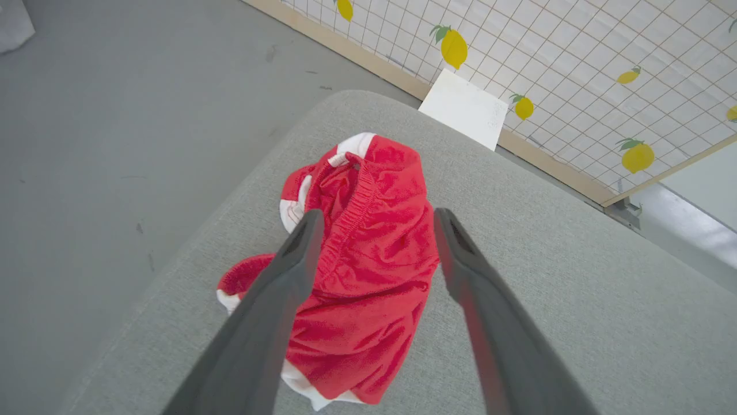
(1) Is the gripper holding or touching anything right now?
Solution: Nothing appears to be held; its fingers are open.
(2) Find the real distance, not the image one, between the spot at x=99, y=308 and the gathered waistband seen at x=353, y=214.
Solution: roughly 23.7 inches
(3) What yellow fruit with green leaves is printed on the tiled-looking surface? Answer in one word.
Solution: Lemon
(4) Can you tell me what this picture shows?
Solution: A gripper's two dark fingers are above a crumpled red garment with white trim on a grey surface, near a white tile-patterned surface decorated with lemons.
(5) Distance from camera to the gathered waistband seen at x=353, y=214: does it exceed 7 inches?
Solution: yes
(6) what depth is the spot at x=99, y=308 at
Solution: roughly 20.0 inches
